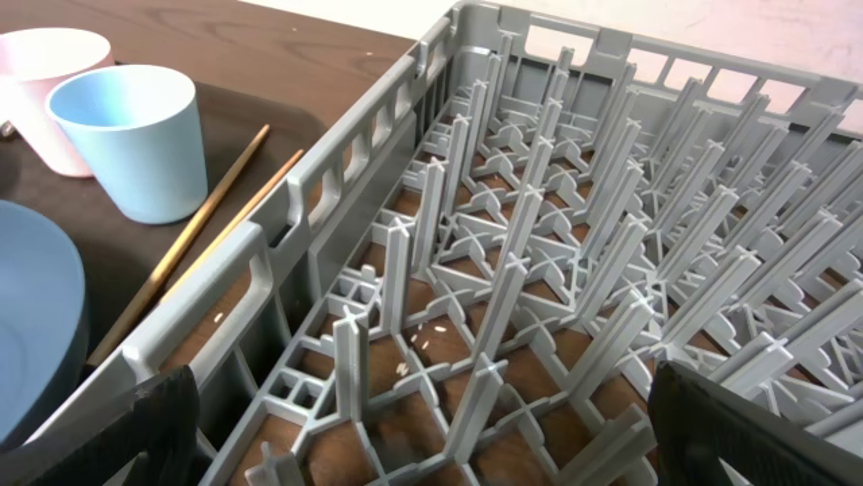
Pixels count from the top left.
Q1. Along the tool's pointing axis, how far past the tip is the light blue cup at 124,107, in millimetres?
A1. ~221 mm.

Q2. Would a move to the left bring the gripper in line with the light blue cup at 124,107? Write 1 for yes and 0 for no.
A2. 1

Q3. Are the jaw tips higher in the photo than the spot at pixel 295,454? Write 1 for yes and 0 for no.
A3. 1.

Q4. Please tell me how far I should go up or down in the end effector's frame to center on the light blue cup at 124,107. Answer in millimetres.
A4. Up 33 mm.

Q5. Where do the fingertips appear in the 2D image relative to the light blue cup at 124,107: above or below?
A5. Below.

